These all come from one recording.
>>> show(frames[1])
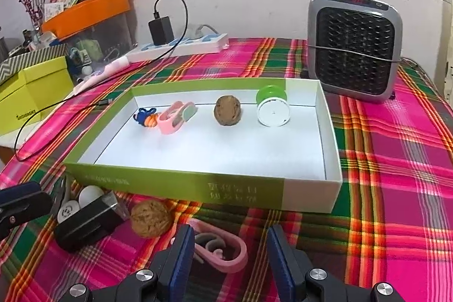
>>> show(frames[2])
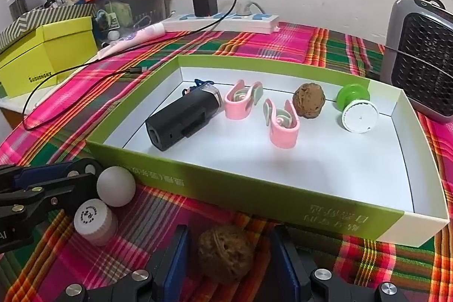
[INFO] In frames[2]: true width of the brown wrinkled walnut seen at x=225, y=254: 2.9 cm
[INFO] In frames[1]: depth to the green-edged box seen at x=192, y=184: 15.8 cm
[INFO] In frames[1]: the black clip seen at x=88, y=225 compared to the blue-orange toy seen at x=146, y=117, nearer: The black clip
